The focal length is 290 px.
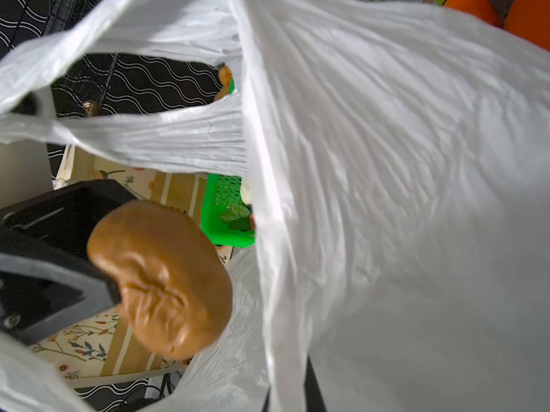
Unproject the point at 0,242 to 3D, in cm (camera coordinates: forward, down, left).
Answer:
(15.5, 1.7, 13.7)

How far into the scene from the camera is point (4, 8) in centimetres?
58.6

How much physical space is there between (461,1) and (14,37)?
0.763 metres

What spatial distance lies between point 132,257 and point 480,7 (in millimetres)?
338

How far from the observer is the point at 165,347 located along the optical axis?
0.137 metres

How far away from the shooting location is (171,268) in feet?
0.440

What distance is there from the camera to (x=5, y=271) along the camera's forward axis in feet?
0.512

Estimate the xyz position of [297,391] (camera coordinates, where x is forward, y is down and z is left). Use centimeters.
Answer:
(7.5, 4.5, -0.6)

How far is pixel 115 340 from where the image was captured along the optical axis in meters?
0.484

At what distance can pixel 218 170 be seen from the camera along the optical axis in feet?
0.529

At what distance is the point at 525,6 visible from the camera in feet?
0.697

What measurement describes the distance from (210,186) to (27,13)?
1.624 feet

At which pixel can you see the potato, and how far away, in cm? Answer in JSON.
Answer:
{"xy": [162, 277], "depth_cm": 13.4}

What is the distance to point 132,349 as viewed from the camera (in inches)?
19.64

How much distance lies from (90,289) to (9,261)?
0.133 ft
